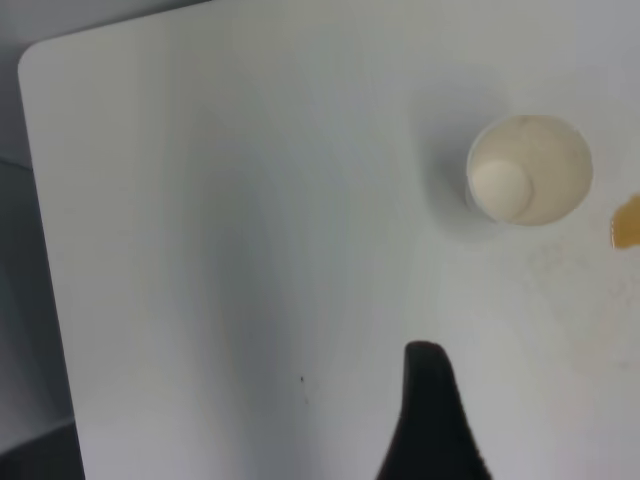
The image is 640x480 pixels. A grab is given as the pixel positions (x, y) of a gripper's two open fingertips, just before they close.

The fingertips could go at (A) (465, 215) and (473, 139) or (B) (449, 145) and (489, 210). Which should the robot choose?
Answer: B

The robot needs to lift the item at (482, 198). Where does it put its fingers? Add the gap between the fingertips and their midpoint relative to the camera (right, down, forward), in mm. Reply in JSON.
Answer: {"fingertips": [[452, 193], [483, 176]], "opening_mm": 30, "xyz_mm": [122, -54, 530]}

